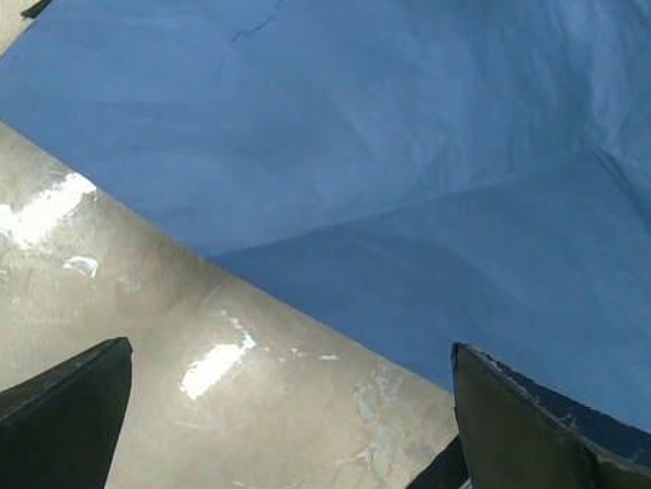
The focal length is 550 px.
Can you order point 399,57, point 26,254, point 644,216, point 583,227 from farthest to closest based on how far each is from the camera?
point 644,216
point 583,227
point 399,57
point 26,254

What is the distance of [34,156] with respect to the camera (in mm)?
247

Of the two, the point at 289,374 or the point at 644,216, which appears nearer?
the point at 289,374

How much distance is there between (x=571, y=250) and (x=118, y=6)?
248 mm

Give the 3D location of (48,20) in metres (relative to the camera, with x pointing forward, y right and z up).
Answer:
(0.227, -0.114, 0.092)

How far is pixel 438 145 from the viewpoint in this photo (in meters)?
0.28

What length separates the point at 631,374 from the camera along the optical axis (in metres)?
0.27

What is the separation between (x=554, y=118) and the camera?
0.31m

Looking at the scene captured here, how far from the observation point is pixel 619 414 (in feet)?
0.85

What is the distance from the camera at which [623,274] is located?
29.2 centimetres

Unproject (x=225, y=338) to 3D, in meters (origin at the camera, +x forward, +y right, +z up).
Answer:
(0.277, -0.050, -0.047)

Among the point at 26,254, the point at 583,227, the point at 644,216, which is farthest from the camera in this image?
the point at 644,216

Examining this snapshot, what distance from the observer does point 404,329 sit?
244 mm

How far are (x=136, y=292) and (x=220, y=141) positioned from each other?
8.4 cm

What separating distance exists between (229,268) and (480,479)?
14.2 cm

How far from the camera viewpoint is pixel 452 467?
320mm

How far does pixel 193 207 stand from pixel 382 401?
5.94 inches

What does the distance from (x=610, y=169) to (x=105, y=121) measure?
0.913 feet

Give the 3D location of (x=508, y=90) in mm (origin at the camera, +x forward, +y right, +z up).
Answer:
(300, 99, 83)

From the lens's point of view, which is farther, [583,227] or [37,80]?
[583,227]

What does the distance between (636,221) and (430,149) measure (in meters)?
0.13

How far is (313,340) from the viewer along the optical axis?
0.949 feet

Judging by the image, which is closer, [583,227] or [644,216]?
[583,227]
